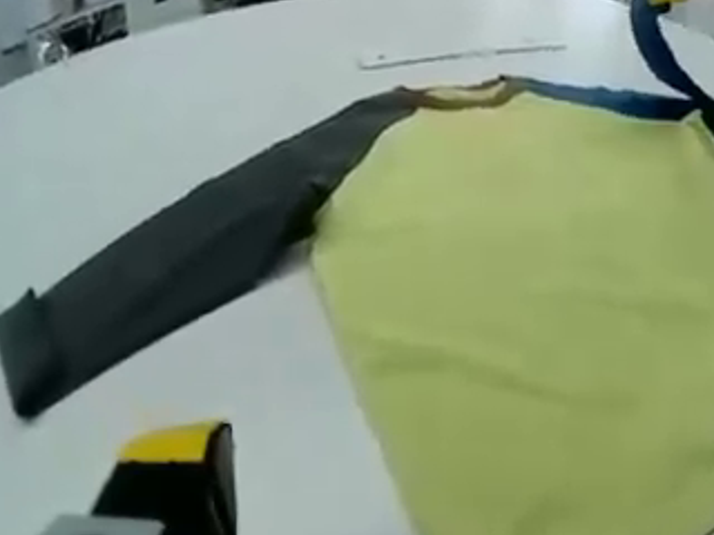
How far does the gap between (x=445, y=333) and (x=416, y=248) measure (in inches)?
2.61

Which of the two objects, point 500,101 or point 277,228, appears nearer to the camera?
point 277,228

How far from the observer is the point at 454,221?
292mm

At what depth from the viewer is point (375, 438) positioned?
7.59 inches

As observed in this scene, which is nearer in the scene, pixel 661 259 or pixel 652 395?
pixel 652 395

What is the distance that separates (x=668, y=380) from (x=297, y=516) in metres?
0.178

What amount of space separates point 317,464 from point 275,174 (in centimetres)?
22.8

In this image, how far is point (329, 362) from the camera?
228mm

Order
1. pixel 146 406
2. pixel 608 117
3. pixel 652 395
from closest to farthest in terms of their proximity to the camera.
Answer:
1. pixel 652 395
2. pixel 146 406
3. pixel 608 117

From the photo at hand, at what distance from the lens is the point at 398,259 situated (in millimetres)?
273

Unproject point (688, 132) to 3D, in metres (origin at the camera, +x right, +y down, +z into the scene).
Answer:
(0.297, -0.125, 0.338)

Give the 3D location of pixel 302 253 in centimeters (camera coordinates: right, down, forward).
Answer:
(-3.4, -0.9, 29.3)

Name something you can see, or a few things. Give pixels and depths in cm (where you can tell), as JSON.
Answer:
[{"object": "white table", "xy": [36, 154]}, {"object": "thin white strip", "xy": [460, 52], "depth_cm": 56.3}]

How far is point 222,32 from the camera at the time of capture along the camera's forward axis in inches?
31.15

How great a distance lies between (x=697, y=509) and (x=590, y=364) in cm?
8.8

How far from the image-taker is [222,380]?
8.96 inches

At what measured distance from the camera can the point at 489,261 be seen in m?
0.261

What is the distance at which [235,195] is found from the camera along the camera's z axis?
0.341m
